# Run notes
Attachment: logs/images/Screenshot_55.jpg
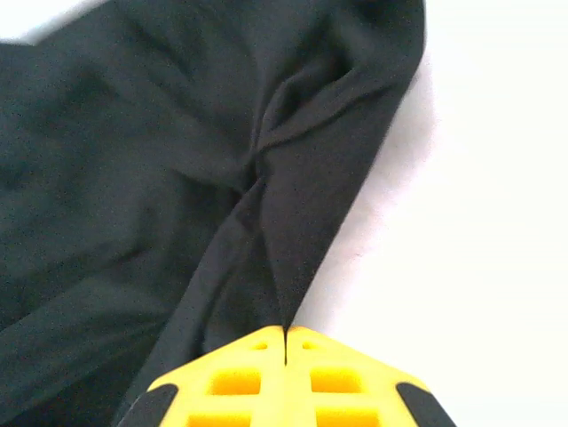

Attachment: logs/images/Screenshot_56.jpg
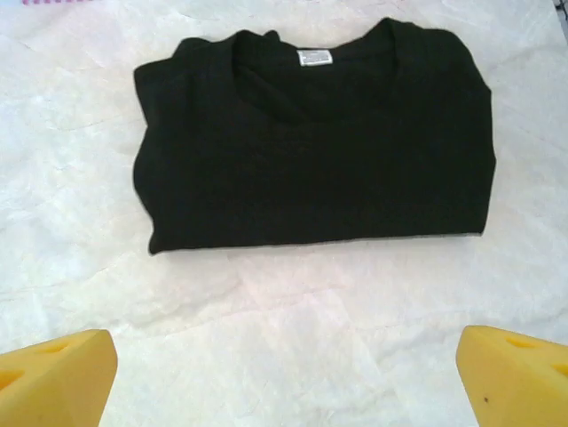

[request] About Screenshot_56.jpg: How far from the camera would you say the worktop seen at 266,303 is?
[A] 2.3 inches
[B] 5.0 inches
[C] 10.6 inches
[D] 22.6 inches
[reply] C
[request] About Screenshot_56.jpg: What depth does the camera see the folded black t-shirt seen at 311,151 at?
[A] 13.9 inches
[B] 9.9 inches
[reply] B
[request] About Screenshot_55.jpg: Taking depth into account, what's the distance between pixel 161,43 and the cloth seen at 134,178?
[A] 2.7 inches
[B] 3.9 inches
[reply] B
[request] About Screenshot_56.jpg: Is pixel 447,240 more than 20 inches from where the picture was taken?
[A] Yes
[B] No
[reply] B
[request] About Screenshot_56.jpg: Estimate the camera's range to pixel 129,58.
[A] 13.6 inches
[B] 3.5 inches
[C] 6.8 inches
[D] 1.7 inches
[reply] A
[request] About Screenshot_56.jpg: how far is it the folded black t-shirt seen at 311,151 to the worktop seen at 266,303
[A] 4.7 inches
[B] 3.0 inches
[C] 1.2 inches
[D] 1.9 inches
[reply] A
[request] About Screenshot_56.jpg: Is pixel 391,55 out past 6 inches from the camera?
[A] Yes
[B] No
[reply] A
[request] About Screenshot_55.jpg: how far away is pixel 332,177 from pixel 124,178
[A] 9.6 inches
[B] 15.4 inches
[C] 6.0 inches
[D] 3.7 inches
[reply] C
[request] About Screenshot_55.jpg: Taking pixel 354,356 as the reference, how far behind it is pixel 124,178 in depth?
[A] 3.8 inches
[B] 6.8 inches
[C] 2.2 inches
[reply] B
